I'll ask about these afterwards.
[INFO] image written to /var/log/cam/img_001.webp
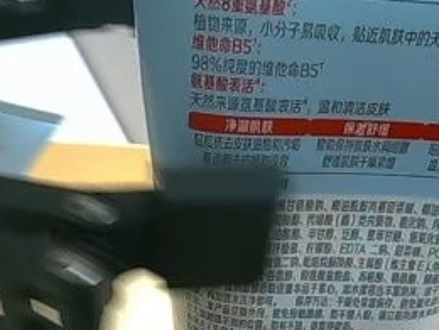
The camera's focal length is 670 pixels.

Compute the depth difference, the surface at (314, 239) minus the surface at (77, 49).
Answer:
about -53.3 centimetres
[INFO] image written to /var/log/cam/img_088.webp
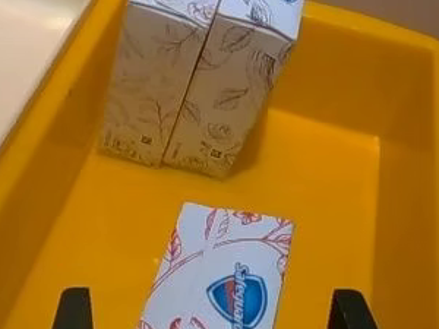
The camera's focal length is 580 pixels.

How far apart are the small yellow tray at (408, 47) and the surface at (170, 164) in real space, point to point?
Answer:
about 13.7 centimetres
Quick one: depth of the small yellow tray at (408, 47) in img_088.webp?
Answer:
about 30.7 centimetres
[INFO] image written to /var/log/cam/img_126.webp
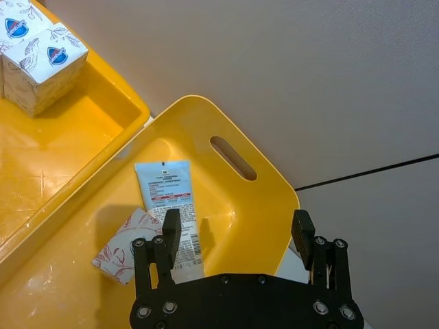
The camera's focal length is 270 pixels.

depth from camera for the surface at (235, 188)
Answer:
about 39.7 centimetres
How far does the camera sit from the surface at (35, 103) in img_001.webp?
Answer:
about 55.9 centimetres
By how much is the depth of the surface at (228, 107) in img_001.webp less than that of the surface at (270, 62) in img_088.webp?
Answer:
15.8 centimetres
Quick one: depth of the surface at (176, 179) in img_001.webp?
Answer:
about 9.3 centimetres
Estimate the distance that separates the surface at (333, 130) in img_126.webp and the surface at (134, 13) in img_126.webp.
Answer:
about 22.8 centimetres
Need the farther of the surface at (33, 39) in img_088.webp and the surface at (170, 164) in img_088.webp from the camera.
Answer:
the surface at (33, 39) in img_088.webp
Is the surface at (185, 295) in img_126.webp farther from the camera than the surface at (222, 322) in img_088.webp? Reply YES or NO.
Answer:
NO
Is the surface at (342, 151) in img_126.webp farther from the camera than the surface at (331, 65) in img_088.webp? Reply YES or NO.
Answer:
NO
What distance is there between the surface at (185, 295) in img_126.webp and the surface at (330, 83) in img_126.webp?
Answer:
about 19.0 centimetres
